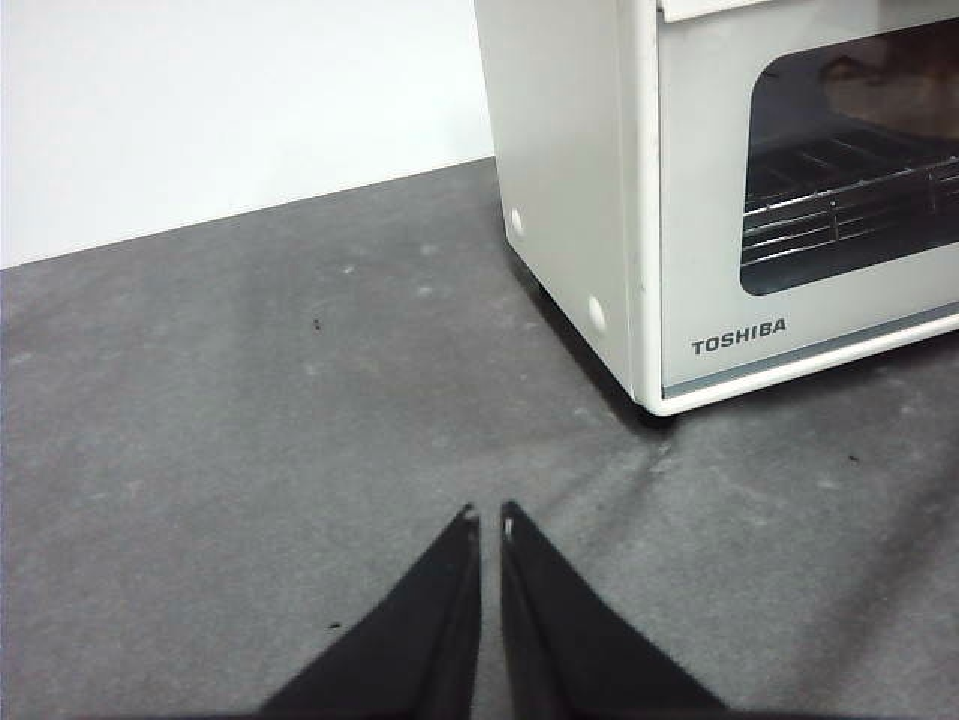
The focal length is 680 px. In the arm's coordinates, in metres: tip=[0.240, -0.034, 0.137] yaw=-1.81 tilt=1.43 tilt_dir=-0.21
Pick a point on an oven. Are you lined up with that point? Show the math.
Oven: at (730, 171)
Going straight down, the gripper lands: below the image
Offset right in the image ≈ 0.086 m
Offset up in the image ≈ 0.145 m
Image right, in the arm's axes = (cos(yaw), sin(yaw)) = (cos(-1.81), sin(-1.81)) = (-0.237, -0.972)
Image up, in the arm's axes = (-sin(yaw), cos(yaw)) = (0.972, -0.237)
Move = offset right × image right + offset up × image up = 0.086 × (-0.237, -0.972) + 0.145 × (0.972, -0.237) = (0.121, -0.118) m
Goal = tip + move = (0.240, -0.034) + (0.121, -0.118) = (0.361, -0.152) m
Distance to move = √(0.121² + (-0.118)²) = 0.169 m
Lined up (within 0.02 m)? 0.169 ≥ 0.02, so no
